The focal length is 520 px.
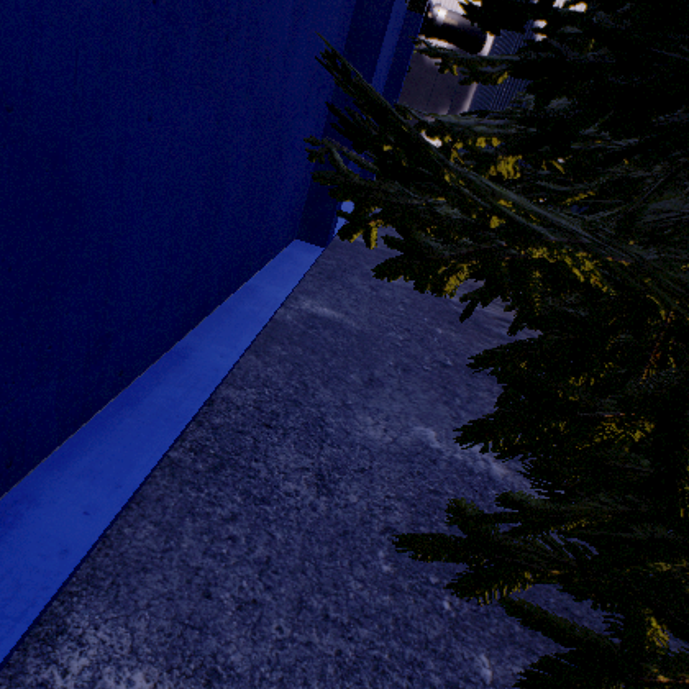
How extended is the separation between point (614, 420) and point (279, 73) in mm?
4122

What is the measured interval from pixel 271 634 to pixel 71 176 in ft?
6.94

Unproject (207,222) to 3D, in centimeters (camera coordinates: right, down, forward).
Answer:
(-107, -93, 409)

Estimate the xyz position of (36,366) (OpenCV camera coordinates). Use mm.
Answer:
(-1404, 106, 2310)

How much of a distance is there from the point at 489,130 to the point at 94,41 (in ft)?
14.3

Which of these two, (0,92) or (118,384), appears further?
(118,384)

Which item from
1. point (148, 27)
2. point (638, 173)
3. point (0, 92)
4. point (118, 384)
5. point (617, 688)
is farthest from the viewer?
point (638, 173)

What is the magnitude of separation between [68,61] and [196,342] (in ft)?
8.52

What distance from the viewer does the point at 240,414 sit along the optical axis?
365cm

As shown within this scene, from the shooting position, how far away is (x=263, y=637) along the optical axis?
214cm

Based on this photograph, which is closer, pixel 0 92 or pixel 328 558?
pixel 0 92

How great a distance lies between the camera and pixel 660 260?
2.39 metres

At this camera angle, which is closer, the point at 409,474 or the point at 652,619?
the point at 652,619

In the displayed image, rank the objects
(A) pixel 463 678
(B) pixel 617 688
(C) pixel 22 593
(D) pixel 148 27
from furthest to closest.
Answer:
(D) pixel 148 27 → (A) pixel 463 678 → (C) pixel 22 593 → (B) pixel 617 688

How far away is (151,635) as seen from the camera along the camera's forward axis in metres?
1.99

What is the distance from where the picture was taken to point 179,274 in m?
3.81

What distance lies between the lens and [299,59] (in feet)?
17.8

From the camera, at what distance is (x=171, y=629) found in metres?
2.04

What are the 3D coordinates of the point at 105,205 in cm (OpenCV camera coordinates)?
(-116, -66, 253)

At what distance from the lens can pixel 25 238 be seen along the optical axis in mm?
2000

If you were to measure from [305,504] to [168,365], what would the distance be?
1.61 meters

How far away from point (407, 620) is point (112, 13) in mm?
2945

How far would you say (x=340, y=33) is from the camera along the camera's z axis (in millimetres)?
7145
